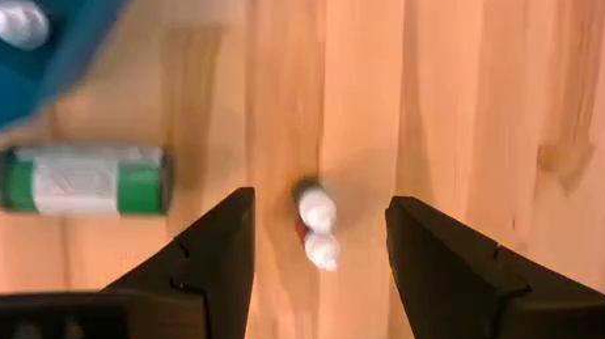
Q: If the image were rotated by 180 degrees, would the green bottle at pixel (55, 181) lie to the right or left of the small white cap at pixel (320, 242)?
A: right
Q: Pushing a blind up over this picture from the bottom, which disappears first: the small white cap at pixel (320, 242) or the green bottle at pixel (55, 181)?
A: the small white cap
Q: Comparing the small white cap at pixel (320, 242) with the green bottle at pixel (55, 181), is it an error to call the small white cap at pixel (320, 242) the smaller one?
A: no
Q: Which would need the larger protective sleeve, the small white cap at pixel (320, 242) or the green bottle at pixel (55, 181)?
A: the green bottle
Q: Does moving the small white cap at pixel (320, 242) a short way to the left in the image take it farther from the green bottle at pixel (55, 181)?
A: no
